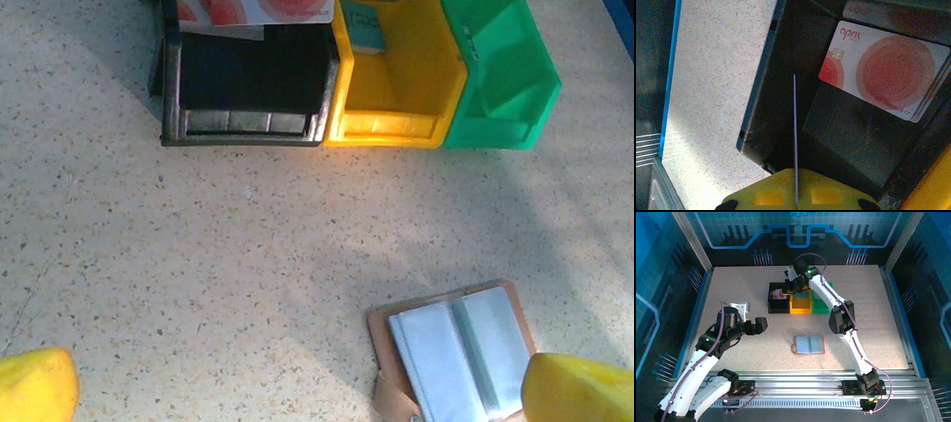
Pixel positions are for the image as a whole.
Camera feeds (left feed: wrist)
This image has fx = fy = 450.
**Question:** What side-to-side motion aligns the claw with the black square plastic bin at pixel (245, 125)? (in mm)
**Answer:** left: 38 millimetres

**Question:** How far should the hand move laterally to line up with the teal-green card at pixel (362, 26)? (in mm)
**Answer:** right: 61 millimetres

**Question:** Identify whether the salmon-pink bifold card holder at pixel (457, 363) is left or right of the gripper in the image.
**Answer:** right

